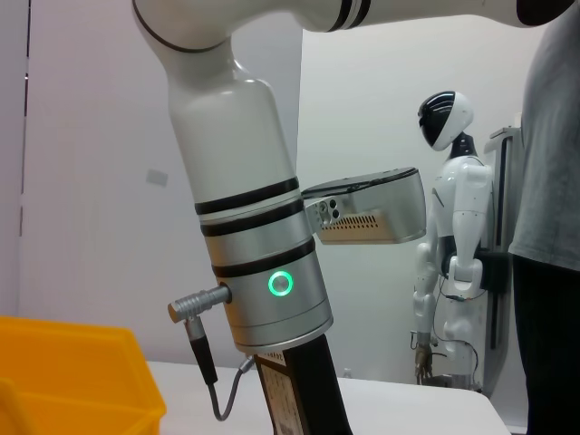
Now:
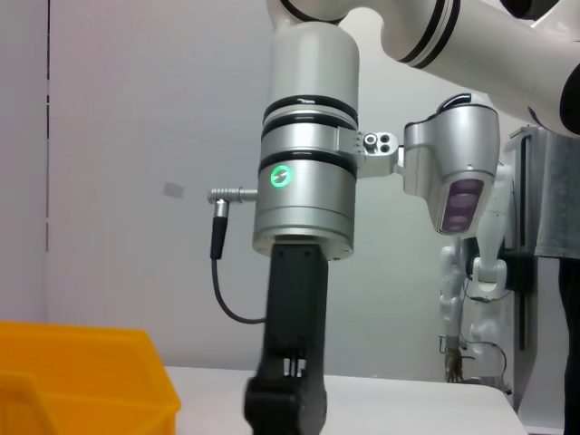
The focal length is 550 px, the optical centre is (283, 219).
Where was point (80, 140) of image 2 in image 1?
[59, 120]
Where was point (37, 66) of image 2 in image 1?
[17, 40]
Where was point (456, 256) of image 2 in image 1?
[432, 253]
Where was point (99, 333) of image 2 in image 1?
[80, 331]
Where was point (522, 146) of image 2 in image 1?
[502, 147]
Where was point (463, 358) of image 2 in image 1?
[434, 354]
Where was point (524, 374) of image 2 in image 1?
[493, 373]
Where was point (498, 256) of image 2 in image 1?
[475, 256]
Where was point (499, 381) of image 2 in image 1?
[470, 380]
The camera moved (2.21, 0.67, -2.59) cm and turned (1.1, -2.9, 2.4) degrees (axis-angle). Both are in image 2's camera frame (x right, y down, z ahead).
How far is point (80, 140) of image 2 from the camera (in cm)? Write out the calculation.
Same point in image 1: (59, 120)
Lens distortion: small
Corrected for the turn = (59, 120) rotated by (-1.1, 2.9, -2.4) degrees = (88, 141)
Disparity in x = 88 - 80 = 8 px, too small to triangulate
Depth by eye ≈ 85.3 cm
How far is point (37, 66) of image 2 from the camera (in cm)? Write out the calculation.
Same point in image 1: (17, 40)
Lens distortion: small
Corrected for the turn = (17, 40) rotated by (-1.1, 2.9, -2.4) degrees = (45, 66)
Disparity in x = 45 - 37 = 8 px, too small to triangulate
Depth by eye ≈ 82.6 cm
